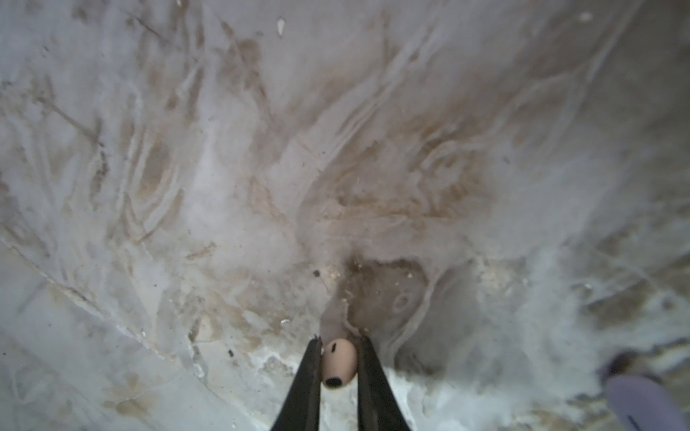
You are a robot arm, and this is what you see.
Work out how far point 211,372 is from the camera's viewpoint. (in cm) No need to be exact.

The depth is 13 cm.

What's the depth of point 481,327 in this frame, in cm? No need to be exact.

It's about 8 cm away.

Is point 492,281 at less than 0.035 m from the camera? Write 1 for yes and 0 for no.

0

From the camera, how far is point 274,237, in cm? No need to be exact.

Approximately 9 cm.

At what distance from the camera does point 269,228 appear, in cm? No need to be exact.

I'd estimate 9 cm.

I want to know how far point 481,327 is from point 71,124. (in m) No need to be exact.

Somewhere around 0.18 m.

